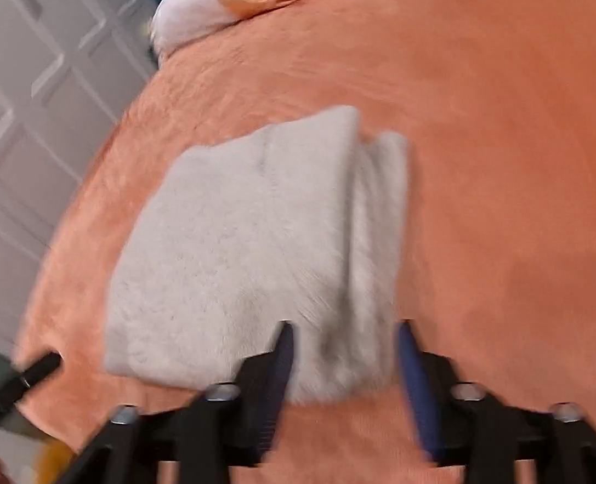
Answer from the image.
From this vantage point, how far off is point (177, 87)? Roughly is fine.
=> 72 centimetres
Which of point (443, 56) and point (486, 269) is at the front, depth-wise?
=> Point (486, 269)
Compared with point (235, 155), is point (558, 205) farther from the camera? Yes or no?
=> No
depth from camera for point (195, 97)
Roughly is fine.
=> 61 centimetres
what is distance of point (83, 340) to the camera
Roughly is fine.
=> 36 centimetres
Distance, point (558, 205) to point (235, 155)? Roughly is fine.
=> 28 centimetres
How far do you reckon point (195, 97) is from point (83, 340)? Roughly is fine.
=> 49 centimetres
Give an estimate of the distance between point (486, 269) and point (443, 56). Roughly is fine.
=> 30 centimetres
